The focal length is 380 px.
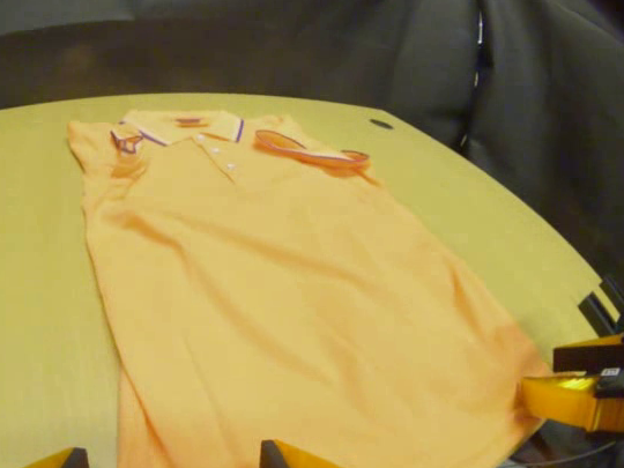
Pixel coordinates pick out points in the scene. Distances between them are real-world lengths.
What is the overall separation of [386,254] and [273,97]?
1.901 feet

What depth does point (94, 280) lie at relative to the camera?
21.8 cm

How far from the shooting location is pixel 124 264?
0.770ft

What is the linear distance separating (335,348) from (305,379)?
0.034 m

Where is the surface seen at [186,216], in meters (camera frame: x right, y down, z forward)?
(-0.104, -0.018, 0.299)

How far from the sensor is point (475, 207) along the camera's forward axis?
0.536m

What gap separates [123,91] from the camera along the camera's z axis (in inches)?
25.10

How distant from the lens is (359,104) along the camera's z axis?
856mm

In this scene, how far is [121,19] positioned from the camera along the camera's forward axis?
552 mm

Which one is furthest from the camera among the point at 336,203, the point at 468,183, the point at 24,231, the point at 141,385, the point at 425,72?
the point at 425,72

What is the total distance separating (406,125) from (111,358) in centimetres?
87.4

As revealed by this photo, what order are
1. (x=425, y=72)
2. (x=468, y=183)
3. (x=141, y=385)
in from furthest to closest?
(x=425, y=72) > (x=468, y=183) > (x=141, y=385)

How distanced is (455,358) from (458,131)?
2.988 ft

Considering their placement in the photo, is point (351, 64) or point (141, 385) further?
point (351, 64)

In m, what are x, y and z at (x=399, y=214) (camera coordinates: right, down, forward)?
(0.101, -0.027, 0.418)

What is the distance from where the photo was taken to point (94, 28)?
53.3cm

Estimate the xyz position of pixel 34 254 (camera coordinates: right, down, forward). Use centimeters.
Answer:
(-20.4, 1.2, 21.9)

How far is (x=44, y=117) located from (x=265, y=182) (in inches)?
16.18

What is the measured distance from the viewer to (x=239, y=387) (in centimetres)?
18.4

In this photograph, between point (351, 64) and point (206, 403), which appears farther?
point (351, 64)

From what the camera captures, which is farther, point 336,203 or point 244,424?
point 336,203

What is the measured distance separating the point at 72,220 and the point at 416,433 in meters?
0.321

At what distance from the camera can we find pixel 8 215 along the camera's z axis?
248 mm
